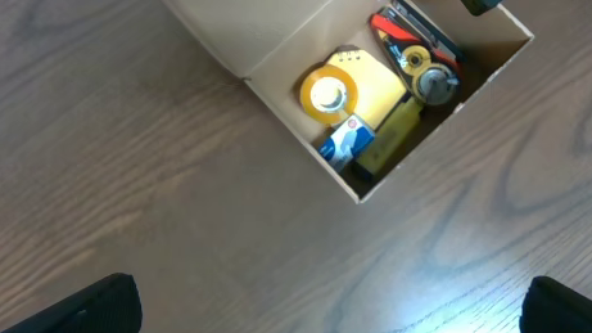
**Question:** Hey, how wide's the tape roll near (328, 86) in centimeters? Tell me briefly.
**Answer:** Maybe 5.5 cm.

**Question:** Along the viewing direction, how far away is the tape roll near (328, 86) in centimeters? Tell me briefly.
**Answer:** 40.2 cm from the camera.

